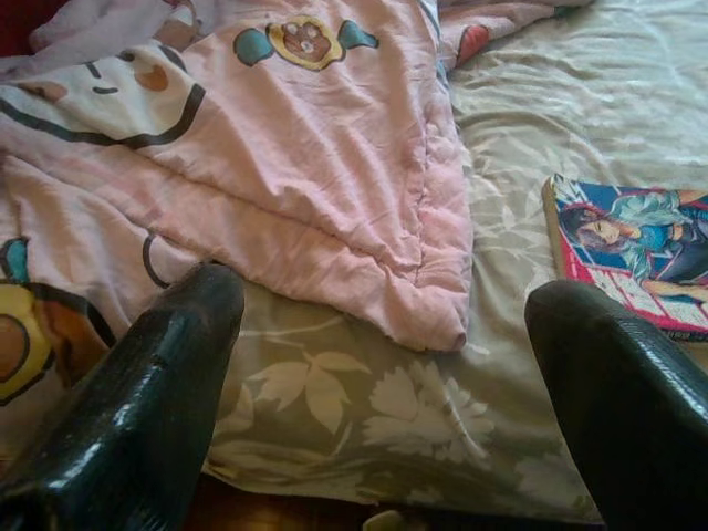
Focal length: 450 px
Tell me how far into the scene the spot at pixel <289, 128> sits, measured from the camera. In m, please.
0.36 metres
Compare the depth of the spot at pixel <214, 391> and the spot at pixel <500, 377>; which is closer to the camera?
The spot at pixel <214, 391>
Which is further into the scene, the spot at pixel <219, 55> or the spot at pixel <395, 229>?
The spot at pixel <219, 55>
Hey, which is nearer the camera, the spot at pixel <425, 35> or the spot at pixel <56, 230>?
The spot at pixel <56, 230>
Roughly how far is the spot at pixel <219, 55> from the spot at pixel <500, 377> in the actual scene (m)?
0.35 metres
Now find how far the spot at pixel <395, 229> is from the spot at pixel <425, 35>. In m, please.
0.21 metres
